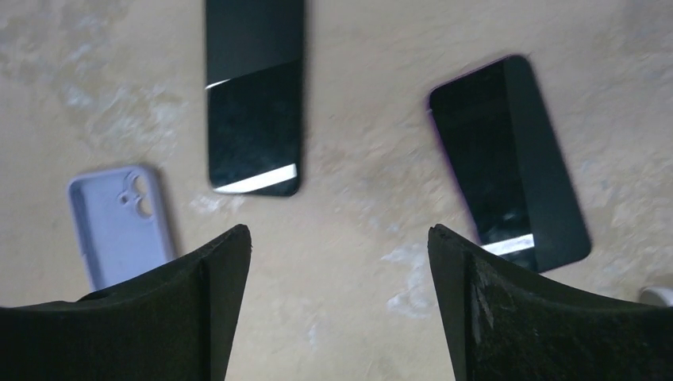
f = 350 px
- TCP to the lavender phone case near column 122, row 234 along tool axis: 2.6 inches
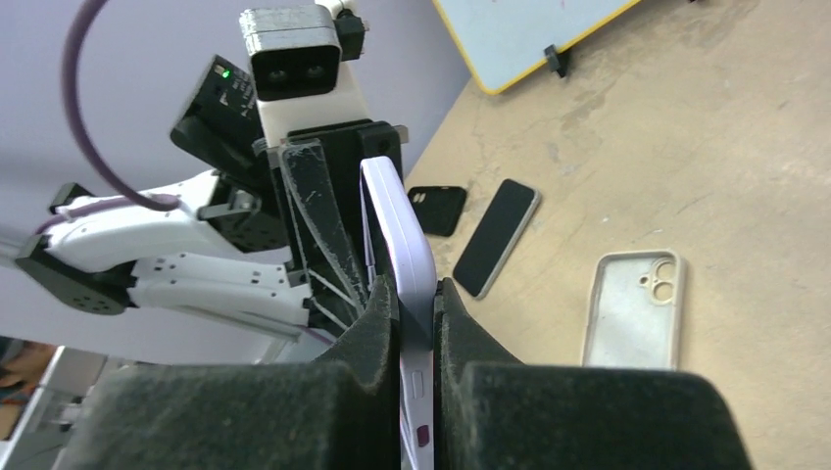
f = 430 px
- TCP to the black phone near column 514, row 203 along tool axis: 10.6 inches
